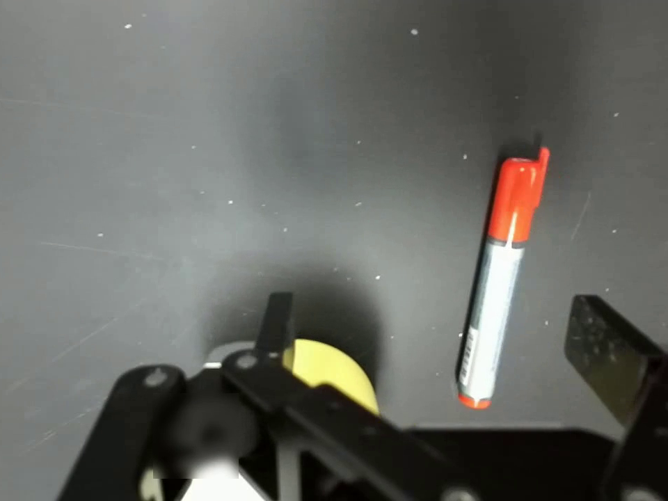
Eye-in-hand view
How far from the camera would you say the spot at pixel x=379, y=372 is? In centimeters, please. 28
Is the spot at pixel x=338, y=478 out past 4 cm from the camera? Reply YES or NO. YES
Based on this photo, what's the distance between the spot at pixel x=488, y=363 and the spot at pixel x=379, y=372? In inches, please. 2
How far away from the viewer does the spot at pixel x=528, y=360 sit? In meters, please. 0.28
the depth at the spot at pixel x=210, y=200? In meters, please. 0.24
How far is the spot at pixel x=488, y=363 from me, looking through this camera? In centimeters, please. 26
